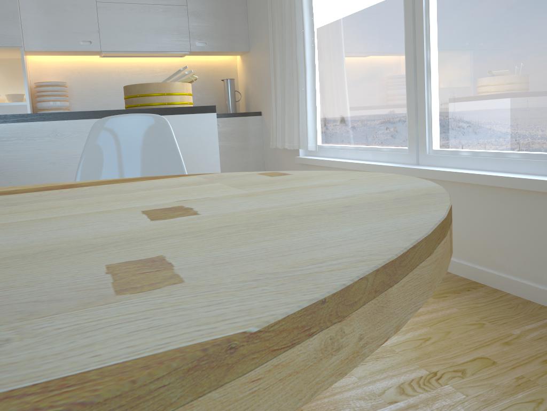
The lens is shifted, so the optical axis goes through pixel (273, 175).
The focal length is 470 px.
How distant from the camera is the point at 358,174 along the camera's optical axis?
959 mm

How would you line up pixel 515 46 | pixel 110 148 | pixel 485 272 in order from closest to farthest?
1. pixel 110 148
2. pixel 515 46
3. pixel 485 272

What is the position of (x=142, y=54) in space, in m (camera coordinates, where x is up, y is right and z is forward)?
(1.13, -1.22, 4.41)

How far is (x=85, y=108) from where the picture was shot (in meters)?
4.49

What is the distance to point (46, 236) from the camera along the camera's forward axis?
1.81ft

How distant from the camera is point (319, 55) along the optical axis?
3.67m

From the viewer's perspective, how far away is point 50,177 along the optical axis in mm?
2240

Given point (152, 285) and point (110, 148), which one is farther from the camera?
point (110, 148)

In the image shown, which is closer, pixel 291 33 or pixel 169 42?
pixel 291 33

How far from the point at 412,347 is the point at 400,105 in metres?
1.58

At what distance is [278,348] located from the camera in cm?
28

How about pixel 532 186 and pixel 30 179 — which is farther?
pixel 30 179

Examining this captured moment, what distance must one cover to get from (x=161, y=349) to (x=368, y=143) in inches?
120

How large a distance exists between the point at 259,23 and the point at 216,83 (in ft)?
2.82

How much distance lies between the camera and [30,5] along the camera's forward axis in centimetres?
390

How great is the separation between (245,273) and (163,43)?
431 centimetres

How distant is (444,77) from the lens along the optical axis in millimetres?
2523

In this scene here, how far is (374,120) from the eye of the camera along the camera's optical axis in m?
3.12

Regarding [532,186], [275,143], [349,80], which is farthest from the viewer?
[275,143]

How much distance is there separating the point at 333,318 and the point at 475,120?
7.52 feet

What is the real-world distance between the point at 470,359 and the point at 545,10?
56.8 inches

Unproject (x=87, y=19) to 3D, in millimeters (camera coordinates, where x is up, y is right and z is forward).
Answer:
(1345, -1602, 4081)

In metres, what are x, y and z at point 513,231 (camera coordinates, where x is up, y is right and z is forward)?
(-0.25, 1.08, 2.12)
